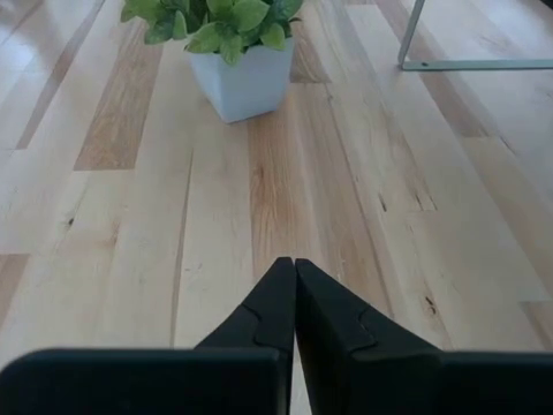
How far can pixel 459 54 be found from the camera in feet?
1.388

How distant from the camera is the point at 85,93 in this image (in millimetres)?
342

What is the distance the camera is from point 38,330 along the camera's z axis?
0.648 ft

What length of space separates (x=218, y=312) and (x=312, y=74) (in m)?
0.267

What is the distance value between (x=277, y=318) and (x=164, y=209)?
20.5 cm

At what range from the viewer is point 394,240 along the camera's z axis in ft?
0.829

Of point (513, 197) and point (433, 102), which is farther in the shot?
point (433, 102)

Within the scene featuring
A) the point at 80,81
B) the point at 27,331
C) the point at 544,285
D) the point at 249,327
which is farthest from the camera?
the point at 80,81

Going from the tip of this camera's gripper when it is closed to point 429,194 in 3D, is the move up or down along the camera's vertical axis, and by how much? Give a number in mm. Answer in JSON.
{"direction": "up", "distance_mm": 29}

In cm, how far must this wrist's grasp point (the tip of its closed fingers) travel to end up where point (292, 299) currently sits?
3.1

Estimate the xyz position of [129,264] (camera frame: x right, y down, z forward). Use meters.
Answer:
(-0.091, 0.035, 0.228)

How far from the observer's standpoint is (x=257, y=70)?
28.4cm

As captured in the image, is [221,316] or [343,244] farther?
[343,244]

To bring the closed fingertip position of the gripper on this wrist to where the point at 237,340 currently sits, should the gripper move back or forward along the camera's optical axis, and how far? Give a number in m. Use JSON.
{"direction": "back", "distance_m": 0.048}

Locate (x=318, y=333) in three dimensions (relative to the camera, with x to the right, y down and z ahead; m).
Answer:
(0.008, 0.025, 0.075)

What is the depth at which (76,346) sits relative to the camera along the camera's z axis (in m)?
0.193

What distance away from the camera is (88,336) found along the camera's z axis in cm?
19.8

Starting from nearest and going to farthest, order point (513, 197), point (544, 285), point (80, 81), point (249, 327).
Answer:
1. point (249, 327)
2. point (544, 285)
3. point (513, 197)
4. point (80, 81)

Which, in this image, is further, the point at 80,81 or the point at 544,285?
the point at 80,81

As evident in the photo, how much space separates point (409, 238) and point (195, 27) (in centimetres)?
19.4

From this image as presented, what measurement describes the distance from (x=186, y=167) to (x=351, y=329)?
24.0 centimetres

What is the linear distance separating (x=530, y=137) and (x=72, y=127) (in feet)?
1.288

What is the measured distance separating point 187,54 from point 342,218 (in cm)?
25.9

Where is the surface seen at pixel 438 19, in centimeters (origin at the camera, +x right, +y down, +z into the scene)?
(20.3, -23.8, 48.2)

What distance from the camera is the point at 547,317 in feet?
0.731

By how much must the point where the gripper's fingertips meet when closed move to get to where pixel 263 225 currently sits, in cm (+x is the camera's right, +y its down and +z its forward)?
(-1.4, -0.7, 14.4)

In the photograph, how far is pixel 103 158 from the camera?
28.7 cm
